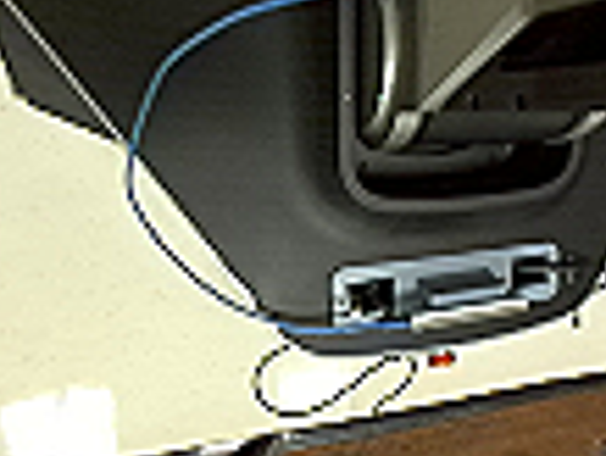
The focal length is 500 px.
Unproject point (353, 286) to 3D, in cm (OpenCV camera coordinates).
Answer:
(4.2, 4.8, 41.0)

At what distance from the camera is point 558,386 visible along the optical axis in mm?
965

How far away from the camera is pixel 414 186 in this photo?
415 millimetres

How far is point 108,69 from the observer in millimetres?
351

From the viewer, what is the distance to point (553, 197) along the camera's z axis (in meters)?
0.44

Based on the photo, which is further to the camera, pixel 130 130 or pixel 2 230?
pixel 2 230

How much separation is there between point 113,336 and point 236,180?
1.528ft

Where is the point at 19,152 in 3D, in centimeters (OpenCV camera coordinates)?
(-34.5, -9.2, 66.0)

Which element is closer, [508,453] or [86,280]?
[86,280]

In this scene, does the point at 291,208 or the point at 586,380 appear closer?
the point at 291,208

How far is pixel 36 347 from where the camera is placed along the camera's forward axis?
72.7 cm

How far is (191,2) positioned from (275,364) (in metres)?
0.57

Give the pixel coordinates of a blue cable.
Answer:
[130, 152]

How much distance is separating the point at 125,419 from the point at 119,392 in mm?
48

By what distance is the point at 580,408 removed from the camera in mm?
968

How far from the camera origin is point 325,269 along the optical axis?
15.87 inches

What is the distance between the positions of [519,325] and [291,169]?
0.856 ft

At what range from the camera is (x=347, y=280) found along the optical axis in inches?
16.05
